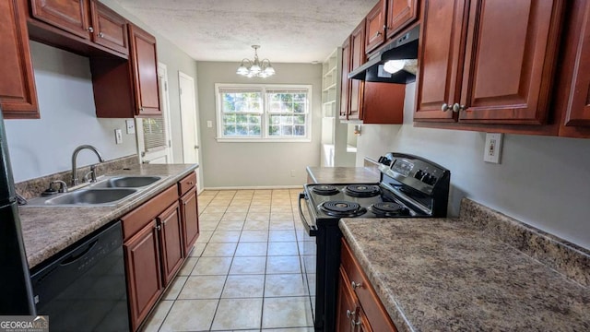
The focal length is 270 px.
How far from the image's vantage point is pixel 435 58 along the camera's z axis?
1104 millimetres

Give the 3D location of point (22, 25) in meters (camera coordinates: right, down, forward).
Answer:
(-1.20, -0.62, 1.20)

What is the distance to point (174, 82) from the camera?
3.85 metres

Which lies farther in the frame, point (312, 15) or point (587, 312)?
point (312, 15)

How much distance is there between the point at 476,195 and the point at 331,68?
3.60 metres

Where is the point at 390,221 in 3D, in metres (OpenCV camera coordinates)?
(0.44, 0.26, 1.26)

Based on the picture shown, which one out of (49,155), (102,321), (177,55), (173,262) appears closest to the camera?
(102,321)

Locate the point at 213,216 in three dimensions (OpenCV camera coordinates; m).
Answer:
(-1.15, 0.71, 3.81)

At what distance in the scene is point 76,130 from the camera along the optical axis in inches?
78.4

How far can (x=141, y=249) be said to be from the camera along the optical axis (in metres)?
1.65

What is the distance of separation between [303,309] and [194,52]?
12.8ft

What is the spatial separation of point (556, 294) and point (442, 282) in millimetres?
298

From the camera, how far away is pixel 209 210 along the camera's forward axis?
4031 mm

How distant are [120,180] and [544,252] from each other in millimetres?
2561

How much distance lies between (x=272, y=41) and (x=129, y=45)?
1.88 meters

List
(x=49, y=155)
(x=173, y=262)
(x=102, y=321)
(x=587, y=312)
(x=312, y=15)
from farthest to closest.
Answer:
1. (x=312, y=15)
2. (x=173, y=262)
3. (x=49, y=155)
4. (x=102, y=321)
5. (x=587, y=312)

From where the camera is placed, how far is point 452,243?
3.44 feet

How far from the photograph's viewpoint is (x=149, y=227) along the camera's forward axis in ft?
5.76

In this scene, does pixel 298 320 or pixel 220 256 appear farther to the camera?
pixel 220 256

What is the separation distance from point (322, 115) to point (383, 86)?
3149 millimetres

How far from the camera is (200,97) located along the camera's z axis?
16.1ft

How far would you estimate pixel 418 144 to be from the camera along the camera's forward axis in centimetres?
181

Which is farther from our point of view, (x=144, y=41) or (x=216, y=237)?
(x=216, y=237)
